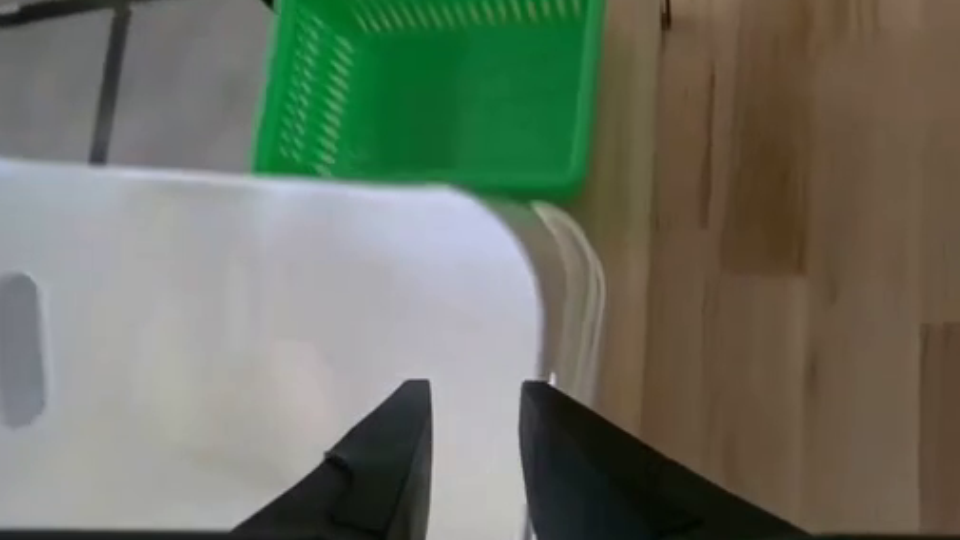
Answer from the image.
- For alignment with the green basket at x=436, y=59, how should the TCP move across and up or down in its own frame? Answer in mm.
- You'd move 8 mm left and 68 mm up.
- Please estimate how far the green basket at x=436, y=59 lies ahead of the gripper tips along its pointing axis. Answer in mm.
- 301 mm more.
